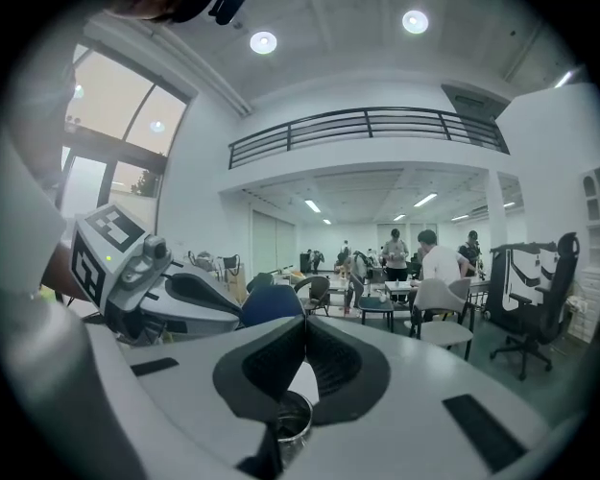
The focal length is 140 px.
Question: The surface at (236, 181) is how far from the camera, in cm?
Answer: Approx. 314.9 cm

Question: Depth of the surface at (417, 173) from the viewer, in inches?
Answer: Approx. 105.0 in

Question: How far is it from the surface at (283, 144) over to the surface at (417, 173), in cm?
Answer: Approx. 316.5 cm

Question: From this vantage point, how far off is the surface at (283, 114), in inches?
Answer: Approx. 125.5 in

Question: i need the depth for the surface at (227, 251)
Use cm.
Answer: Approx. 369.7 cm

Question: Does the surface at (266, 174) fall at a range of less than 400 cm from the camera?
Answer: Yes

